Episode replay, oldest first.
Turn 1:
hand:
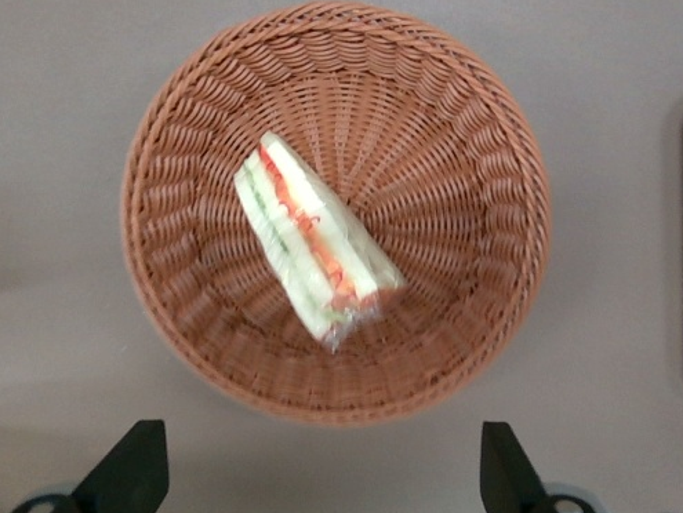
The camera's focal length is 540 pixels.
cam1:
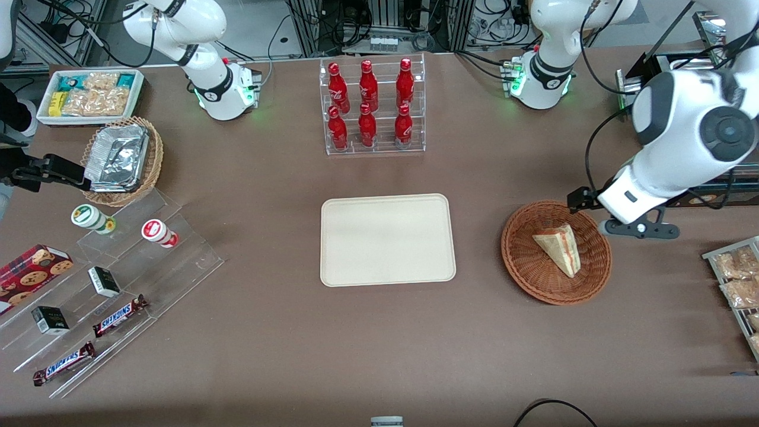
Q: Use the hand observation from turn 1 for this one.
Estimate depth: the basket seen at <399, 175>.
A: In camera coordinates, the basket seen at <399, 175> has a depth of 15.4 in.
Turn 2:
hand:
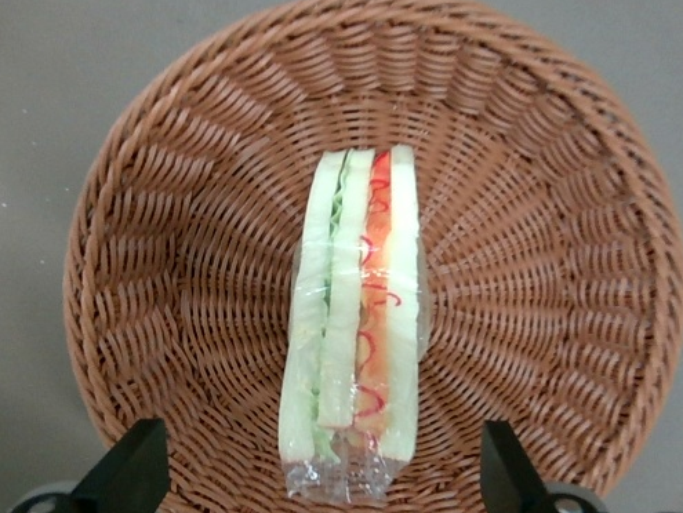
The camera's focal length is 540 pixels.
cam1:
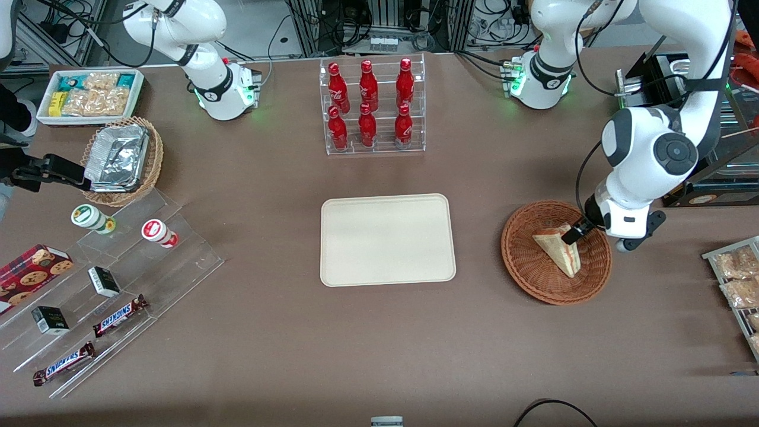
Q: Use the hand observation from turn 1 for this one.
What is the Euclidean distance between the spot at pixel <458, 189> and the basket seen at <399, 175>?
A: The basket seen at <399, 175> lies at a distance from the spot at pixel <458, 189> of about 1.8 in.
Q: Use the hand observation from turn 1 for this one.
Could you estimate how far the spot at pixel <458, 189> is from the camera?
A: The spot at pixel <458, 189> is at a depth of 15.6 in.
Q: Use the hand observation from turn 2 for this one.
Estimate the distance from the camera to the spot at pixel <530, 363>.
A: The photo places the spot at pixel <530, 363> at a depth of 11.6 in.
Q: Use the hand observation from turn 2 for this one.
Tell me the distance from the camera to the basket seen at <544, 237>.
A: The basket seen at <544, 237> is at a depth of 11.2 in.
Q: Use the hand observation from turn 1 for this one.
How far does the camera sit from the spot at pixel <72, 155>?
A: The range from the camera to the spot at pixel <72, 155> is 16.5 in.
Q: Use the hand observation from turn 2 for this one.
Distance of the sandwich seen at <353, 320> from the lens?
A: The sandwich seen at <353, 320> sits 8.1 in from the camera.
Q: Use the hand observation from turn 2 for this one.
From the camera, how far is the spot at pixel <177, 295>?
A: The scene depth at the spot at pixel <177, 295> is 11.8 in.
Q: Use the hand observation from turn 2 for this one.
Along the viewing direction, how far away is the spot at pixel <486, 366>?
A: Seen from the camera, the spot at pixel <486, 366> lies at a depth of 11.6 in.
